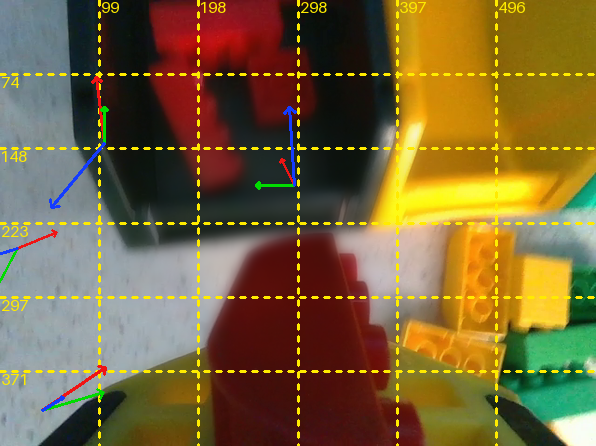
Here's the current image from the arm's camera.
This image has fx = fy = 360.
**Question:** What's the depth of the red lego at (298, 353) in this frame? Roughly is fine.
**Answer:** 2 inches

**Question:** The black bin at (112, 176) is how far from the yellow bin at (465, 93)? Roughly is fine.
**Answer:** 9 inches

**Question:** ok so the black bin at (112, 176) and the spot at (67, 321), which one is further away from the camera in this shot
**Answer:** the spot at (67, 321)

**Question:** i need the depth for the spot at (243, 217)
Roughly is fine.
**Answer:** 7 inches

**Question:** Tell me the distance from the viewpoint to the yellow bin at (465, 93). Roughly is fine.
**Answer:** 9 inches

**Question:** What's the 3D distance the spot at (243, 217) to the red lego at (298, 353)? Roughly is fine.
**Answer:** 5 inches

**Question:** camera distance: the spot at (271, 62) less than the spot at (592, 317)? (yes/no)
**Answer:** yes

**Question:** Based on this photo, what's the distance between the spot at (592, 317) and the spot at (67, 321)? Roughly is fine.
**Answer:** 12 inches

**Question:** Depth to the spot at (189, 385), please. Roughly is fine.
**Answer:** 3 inches

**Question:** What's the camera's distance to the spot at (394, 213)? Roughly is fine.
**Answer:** 7 inches

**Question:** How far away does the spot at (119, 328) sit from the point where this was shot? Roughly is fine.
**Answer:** 8 inches

